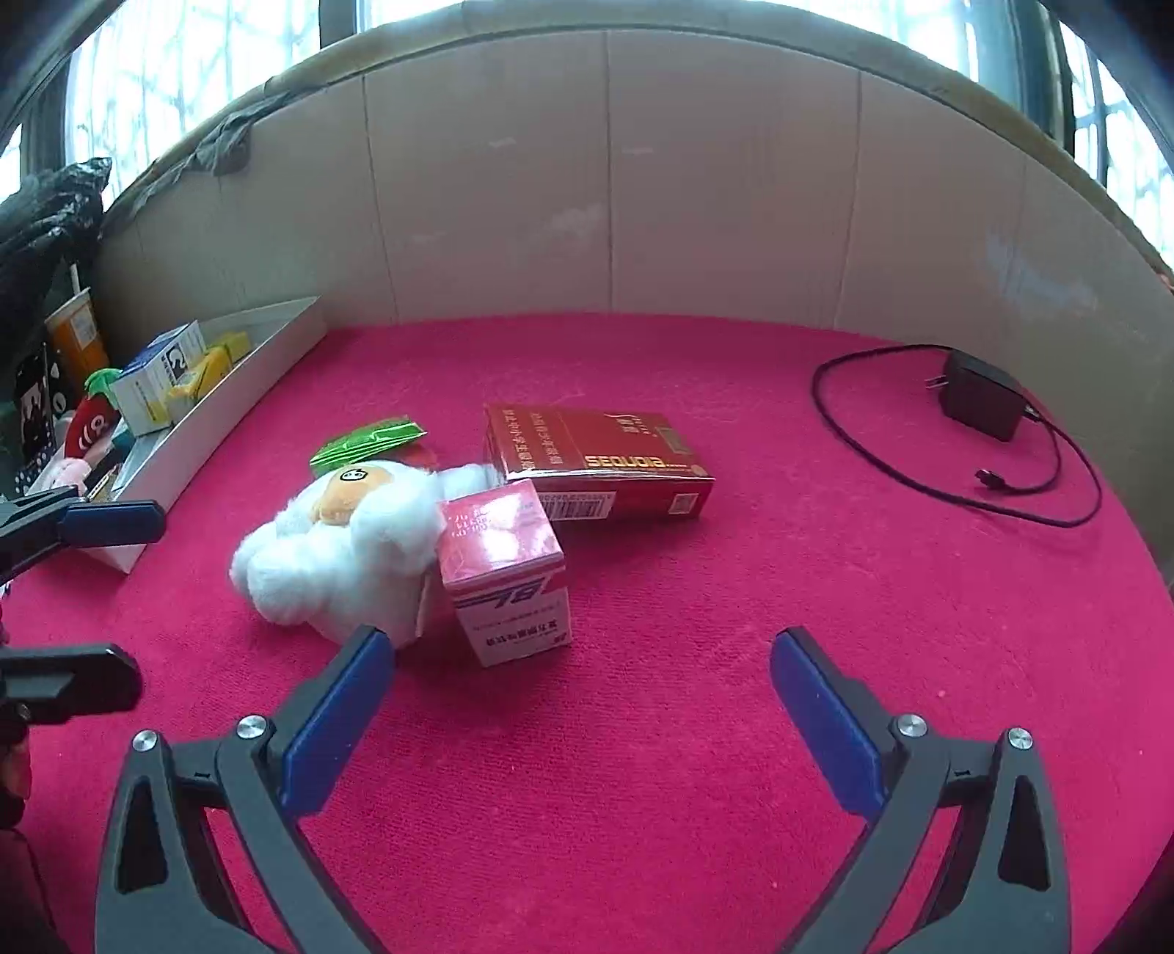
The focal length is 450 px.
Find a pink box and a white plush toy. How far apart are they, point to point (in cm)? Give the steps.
Pink box: pixel (503, 568), depth ≈ 11.5 cm
White plush toy: pixel (344, 558), depth ≈ 11.1 cm
Offset across the image ≈ 4.5 cm
Depth offset = 11.5 − 11.1 = 0.4 cm
Straight-line distance = √(offset across the image² + depth offset²) = √(4.5² + 0.4²) = 4.5 cm
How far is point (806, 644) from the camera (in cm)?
9.3
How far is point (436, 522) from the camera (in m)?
0.12
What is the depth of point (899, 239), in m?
0.26
